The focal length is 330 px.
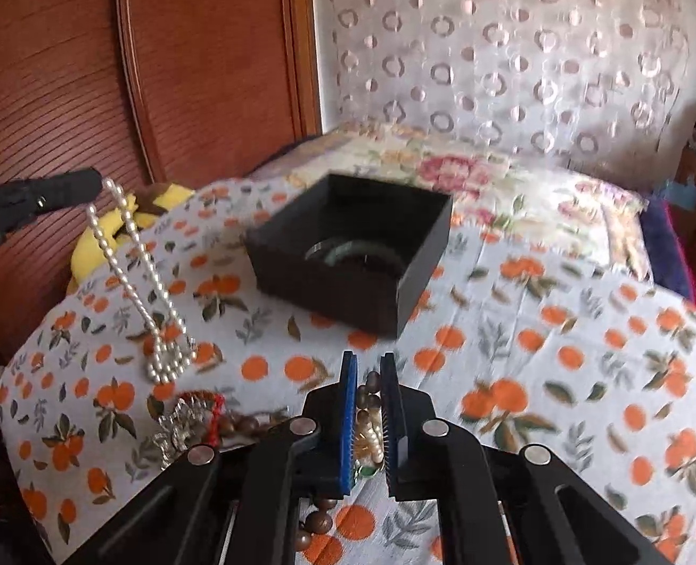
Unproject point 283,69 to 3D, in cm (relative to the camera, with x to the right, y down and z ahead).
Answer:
(-27.4, -85.3, 110.4)

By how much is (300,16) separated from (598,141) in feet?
6.58

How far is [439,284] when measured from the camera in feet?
0.87

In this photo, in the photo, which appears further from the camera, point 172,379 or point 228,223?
point 228,223

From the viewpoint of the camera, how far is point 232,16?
78.7cm

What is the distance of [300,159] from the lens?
42.20 inches

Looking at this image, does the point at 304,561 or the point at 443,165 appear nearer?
the point at 304,561

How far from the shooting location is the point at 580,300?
0.23m

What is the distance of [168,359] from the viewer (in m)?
0.23

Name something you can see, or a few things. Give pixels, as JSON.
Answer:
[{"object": "black open box", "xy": [349, 258]}]

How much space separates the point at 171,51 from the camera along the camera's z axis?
67.7 cm

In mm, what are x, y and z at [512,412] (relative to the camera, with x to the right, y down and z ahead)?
(101, 81, 175)

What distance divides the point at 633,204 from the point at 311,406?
53.45 inches

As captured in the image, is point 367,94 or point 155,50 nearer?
point 155,50

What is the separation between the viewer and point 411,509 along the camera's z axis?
0.464ft

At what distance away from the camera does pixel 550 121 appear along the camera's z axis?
1486 mm

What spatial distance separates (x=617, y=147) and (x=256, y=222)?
204.0 cm

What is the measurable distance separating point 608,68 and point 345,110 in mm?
1773
